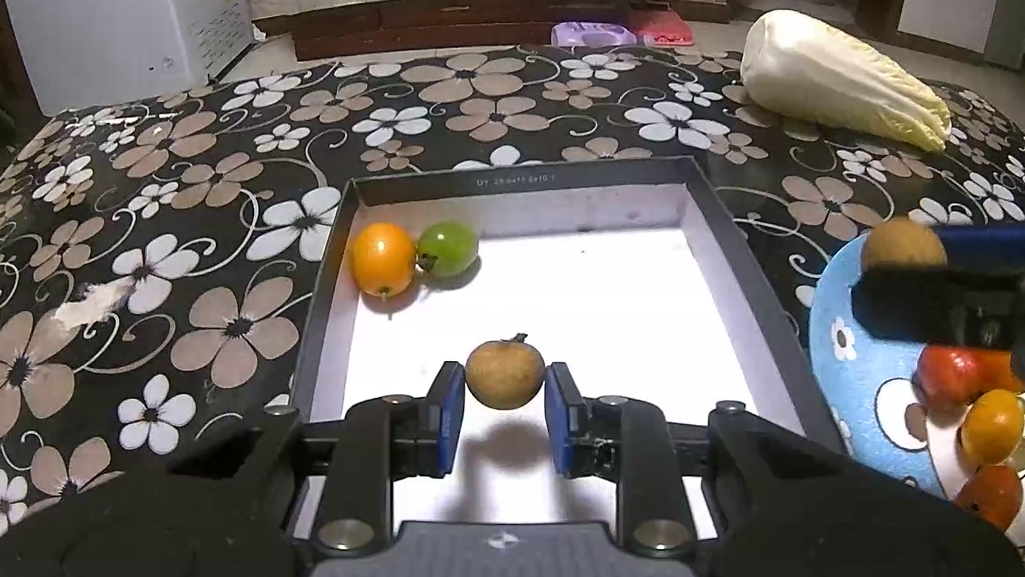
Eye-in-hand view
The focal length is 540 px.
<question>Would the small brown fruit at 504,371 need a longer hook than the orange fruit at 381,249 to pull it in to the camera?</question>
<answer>no</answer>
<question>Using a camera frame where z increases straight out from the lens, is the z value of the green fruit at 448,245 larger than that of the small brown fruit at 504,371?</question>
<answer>yes</answer>
